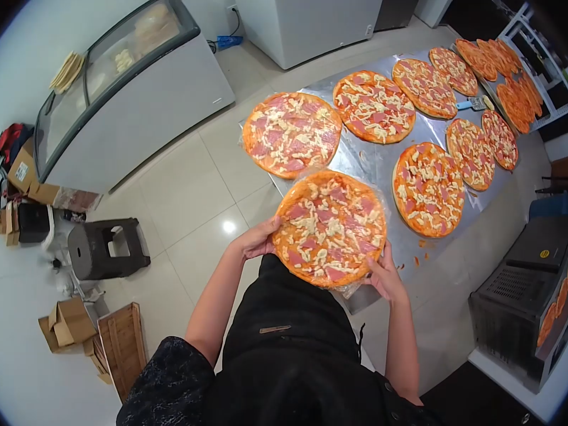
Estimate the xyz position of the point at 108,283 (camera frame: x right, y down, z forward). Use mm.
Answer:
(-1526, 593, 1363)

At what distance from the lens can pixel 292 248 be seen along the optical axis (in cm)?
45.2

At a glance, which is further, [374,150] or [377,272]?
[374,150]

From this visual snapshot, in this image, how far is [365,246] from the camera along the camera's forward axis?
0.432m

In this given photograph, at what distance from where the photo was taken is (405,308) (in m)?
0.355

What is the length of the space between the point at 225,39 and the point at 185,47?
103.6 centimetres

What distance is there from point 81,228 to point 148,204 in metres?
0.575

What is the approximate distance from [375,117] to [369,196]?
251 mm

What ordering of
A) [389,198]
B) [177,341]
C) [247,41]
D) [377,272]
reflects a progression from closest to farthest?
[177,341] → [377,272] → [389,198] → [247,41]

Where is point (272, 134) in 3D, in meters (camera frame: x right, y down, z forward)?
(-0.029, -0.201, 0.532)

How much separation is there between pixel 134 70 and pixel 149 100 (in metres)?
0.247

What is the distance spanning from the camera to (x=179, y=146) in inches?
55.86

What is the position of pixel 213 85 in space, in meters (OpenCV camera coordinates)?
(-0.395, -0.733, 1.043)

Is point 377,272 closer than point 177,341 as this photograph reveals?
No

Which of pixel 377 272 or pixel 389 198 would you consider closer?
pixel 377 272

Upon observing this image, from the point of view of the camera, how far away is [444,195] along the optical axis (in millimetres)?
493

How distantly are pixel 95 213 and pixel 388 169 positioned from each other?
7.399 feet

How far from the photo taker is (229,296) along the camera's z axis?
386mm

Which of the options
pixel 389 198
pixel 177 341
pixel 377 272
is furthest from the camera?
pixel 389 198

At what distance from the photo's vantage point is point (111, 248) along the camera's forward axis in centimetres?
140.9

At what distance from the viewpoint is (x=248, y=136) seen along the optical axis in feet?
1.737

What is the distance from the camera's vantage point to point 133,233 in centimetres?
127.0

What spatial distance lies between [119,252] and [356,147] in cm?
193.9
